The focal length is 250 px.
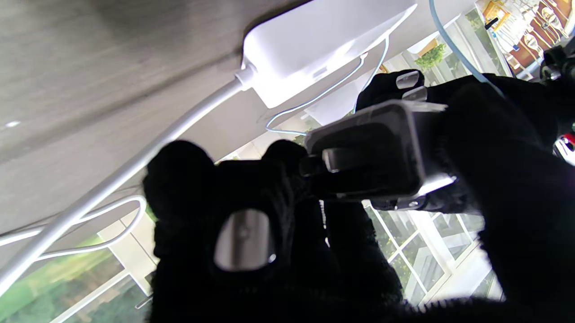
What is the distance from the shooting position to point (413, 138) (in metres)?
0.073

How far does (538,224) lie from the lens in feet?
0.153

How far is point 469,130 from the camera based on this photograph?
6.4 centimetres

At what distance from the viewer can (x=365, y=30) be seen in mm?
144

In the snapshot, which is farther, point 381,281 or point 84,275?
point 84,275

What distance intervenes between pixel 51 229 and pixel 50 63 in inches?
3.00

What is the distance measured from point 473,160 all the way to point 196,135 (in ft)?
0.794

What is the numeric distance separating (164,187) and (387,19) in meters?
0.155

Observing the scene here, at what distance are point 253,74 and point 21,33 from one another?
9.0 cm

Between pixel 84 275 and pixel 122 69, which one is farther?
pixel 84 275

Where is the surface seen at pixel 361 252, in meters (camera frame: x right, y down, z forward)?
(0.029, 0.040, 0.106)

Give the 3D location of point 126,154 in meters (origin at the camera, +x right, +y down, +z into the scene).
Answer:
(-0.128, -0.004, 0.186)

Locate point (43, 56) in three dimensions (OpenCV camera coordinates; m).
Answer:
(-0.077, -0.032, 0.073)

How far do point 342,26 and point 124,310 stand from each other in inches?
24.25

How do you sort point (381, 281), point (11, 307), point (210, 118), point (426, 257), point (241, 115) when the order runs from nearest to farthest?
point (381, 281) < point (210, 118) < point (241, 115) < point (11, 307) < point (426, 257)

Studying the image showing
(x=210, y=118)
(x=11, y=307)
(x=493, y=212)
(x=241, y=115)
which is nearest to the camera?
(x=493, y=212)

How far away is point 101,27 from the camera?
7.7 cm

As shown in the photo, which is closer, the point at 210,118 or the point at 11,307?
the point at 210,118

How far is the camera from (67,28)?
70mm

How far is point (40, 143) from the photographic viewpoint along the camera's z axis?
11.0 cm

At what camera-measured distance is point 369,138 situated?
0.276 feet

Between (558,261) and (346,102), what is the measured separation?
0.720 meters

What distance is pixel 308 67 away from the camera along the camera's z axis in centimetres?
13.8
